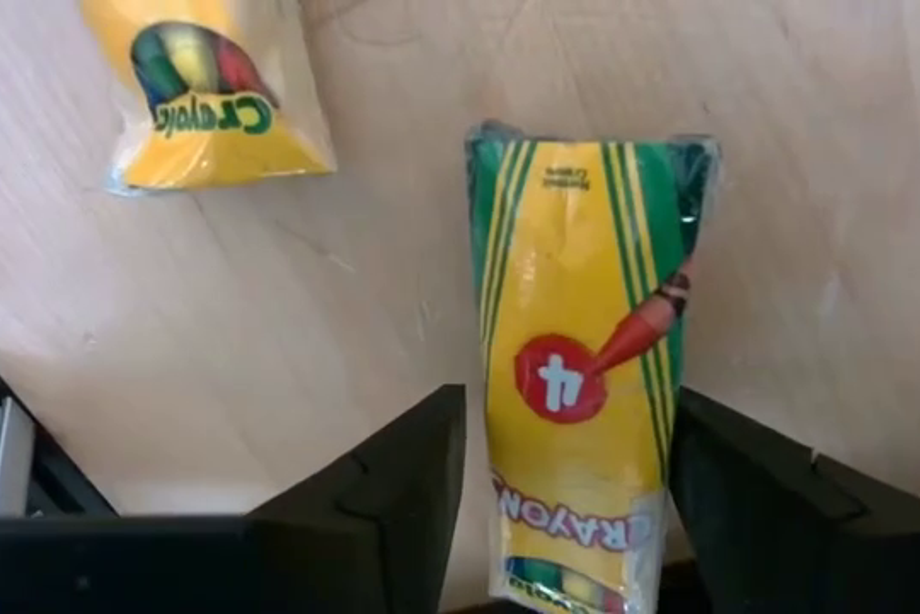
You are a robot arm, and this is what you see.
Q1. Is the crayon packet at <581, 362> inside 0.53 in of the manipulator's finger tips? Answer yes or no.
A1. No.

